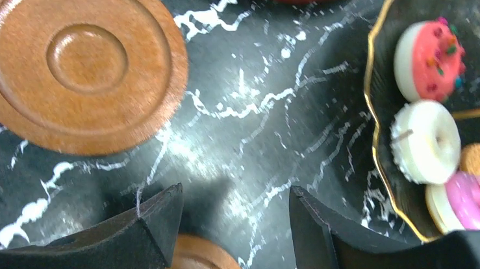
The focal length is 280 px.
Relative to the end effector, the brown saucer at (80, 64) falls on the left.
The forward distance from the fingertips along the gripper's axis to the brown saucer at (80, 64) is 6 centimeters.
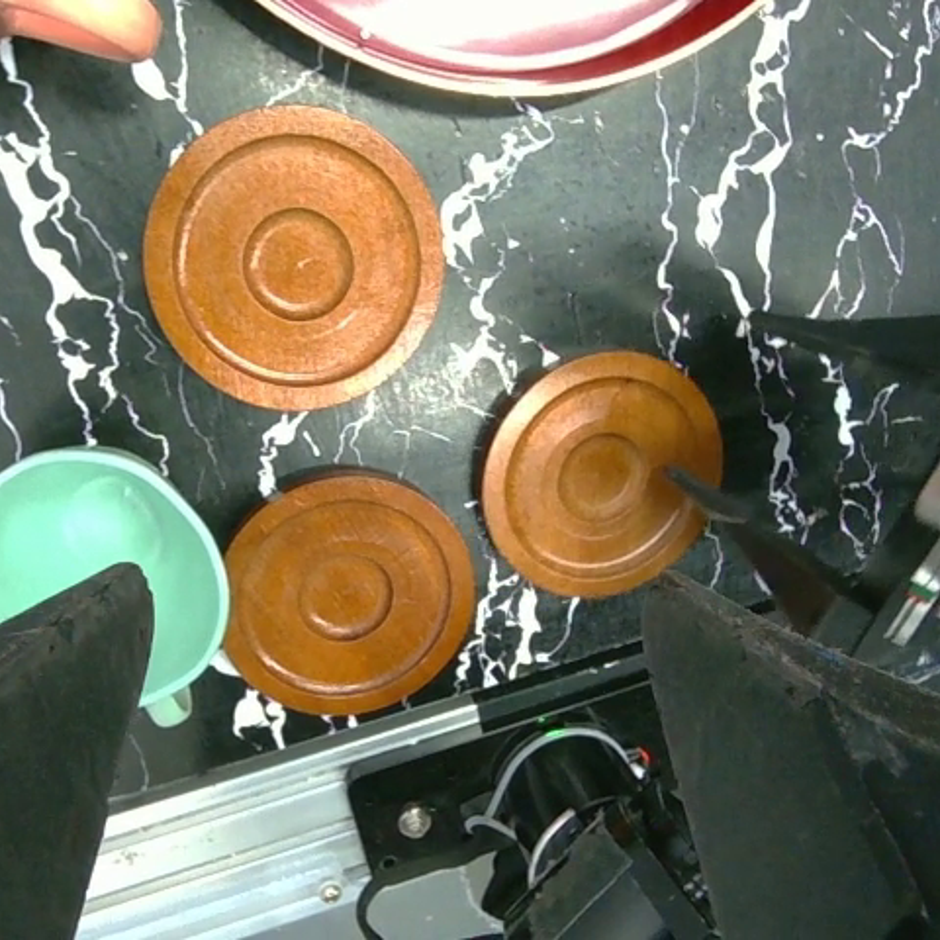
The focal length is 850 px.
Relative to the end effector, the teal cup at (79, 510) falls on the left.
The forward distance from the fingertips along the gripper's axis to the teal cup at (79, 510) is 12 centimeters.
